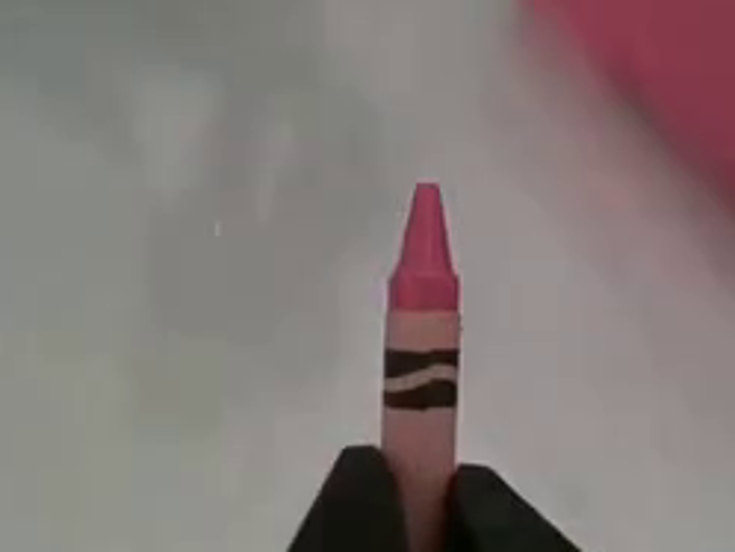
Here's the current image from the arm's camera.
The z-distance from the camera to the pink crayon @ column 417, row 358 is ten centimetres.
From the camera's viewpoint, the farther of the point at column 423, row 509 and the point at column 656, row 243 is the point at column 656, row 243.
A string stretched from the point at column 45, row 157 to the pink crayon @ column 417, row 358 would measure twenty-six centimetres.
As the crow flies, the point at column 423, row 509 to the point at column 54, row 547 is sixteen centimetres.
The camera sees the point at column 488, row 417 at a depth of twenty-five centimetres.
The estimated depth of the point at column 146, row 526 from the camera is twenty-three centimetres.
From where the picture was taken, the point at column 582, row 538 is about twenty-three centimetres away.
